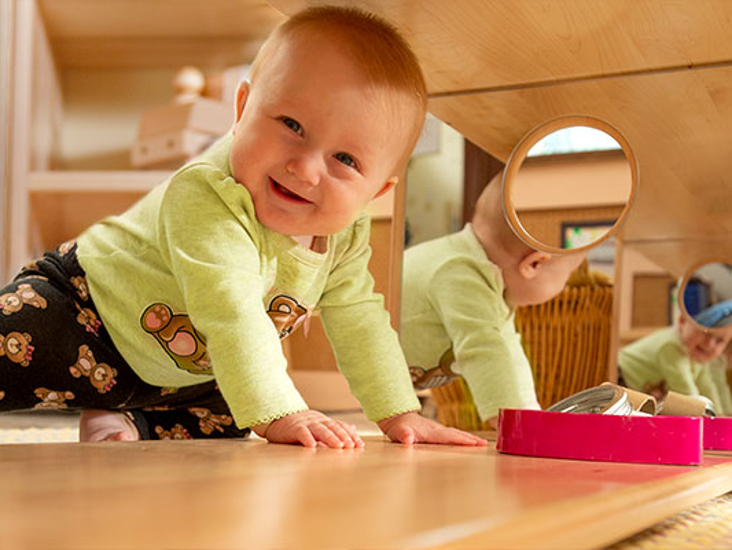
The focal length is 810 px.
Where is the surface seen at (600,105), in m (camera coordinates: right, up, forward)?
(0.25, 0.18, 0.84)

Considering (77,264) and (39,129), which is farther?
(39,129)

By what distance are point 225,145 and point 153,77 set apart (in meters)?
1.62

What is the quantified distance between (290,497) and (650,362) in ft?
2.14

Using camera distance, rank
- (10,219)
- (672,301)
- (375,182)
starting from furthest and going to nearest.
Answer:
(10,219), (672,301), (375,182)

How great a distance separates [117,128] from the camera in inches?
89.9

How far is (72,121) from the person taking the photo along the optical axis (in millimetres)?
2300

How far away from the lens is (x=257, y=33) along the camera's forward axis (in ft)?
7.27

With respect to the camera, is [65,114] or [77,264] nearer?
[77,264]

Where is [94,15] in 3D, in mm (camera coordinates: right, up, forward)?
(-732, 697, 2194)

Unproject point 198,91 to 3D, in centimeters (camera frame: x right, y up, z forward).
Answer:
(-44, 48, 213)

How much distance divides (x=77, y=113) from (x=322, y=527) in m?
2.24

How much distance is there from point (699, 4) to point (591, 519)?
0.48m

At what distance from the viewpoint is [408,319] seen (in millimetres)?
965

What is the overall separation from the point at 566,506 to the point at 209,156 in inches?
22.0

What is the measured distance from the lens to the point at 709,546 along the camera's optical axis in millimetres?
426

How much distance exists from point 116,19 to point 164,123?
0.39 metres

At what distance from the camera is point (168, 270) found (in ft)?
2.51

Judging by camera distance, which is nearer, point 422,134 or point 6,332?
point 6,332

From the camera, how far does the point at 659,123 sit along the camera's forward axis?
0.83 meters

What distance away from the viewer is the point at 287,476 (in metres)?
0.39

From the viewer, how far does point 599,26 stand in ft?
2.33

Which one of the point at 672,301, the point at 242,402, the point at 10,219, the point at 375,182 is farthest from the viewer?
the point at 10,219
